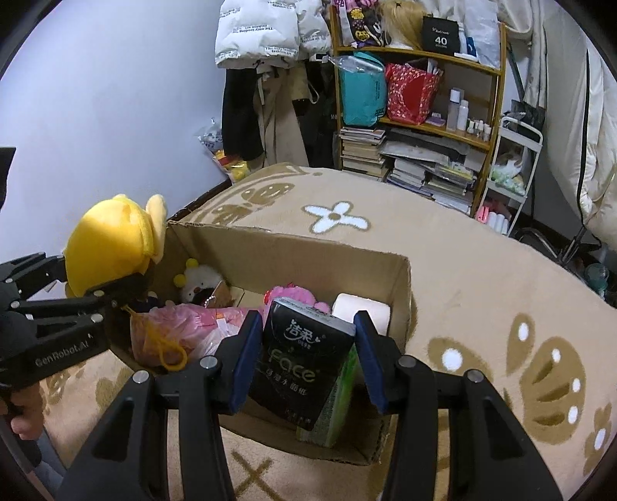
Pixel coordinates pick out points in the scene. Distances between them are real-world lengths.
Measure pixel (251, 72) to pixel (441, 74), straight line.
roughly 80 cm
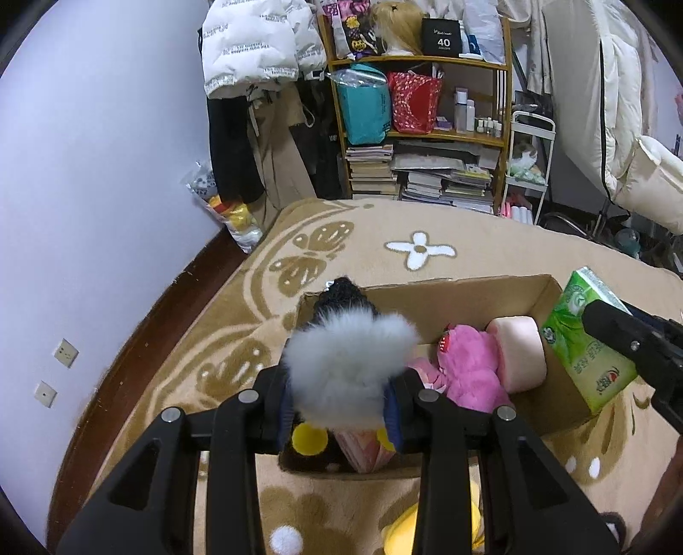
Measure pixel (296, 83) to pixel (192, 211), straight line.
roughly 72 cm
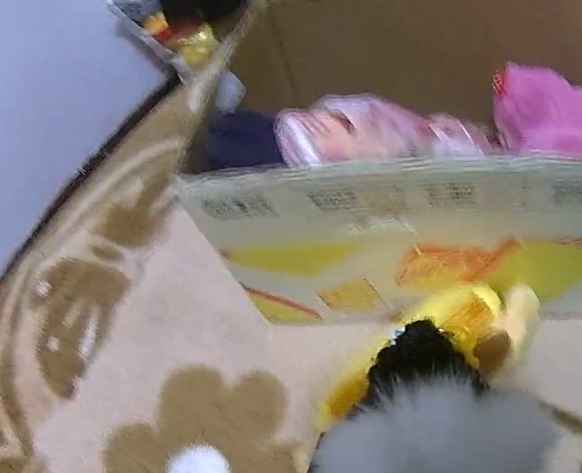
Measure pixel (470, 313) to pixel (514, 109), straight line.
roughly 13 cm
